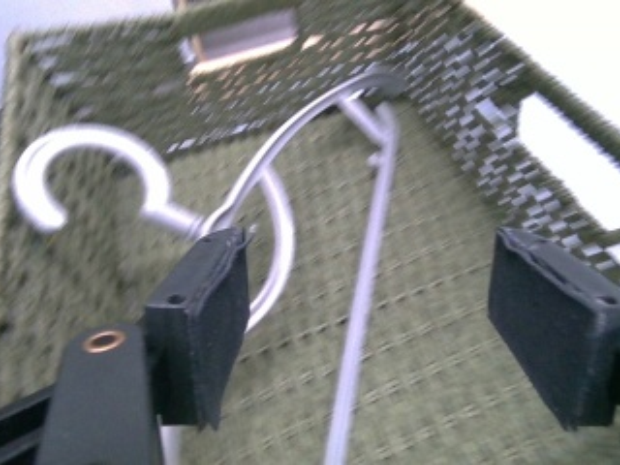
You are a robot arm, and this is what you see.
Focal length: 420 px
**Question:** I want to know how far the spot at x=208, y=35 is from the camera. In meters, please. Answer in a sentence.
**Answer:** The spot at x=208, y=35 lies at roughly 0.297 m from the camera.

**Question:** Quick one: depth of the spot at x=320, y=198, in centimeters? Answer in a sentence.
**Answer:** Relative to the camera, the spot at x=320, y=198 sits at a depth of 30.5 cm.

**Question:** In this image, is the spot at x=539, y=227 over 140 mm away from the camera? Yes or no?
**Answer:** yes

